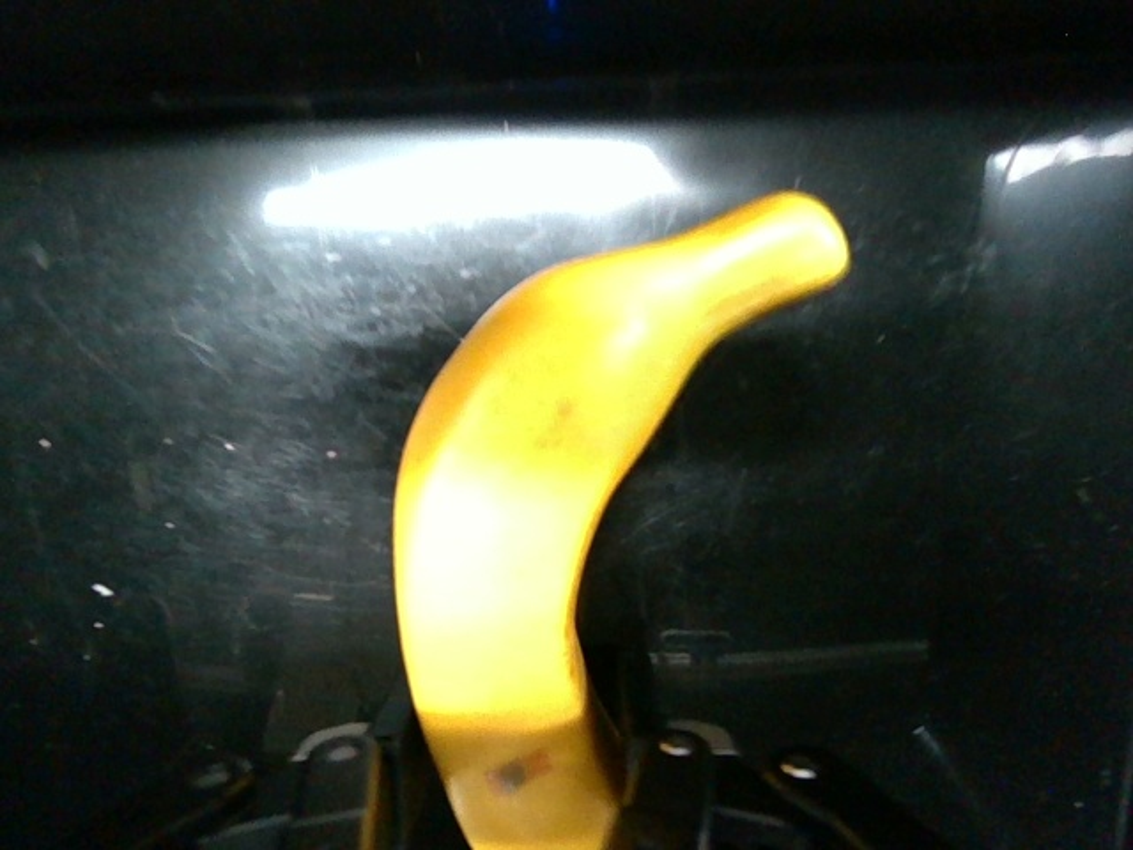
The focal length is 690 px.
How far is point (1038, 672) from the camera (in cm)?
16.1
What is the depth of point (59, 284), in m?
0.145
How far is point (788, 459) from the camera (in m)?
0.151
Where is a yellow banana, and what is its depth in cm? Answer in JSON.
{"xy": [531, 532], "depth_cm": 11.4}
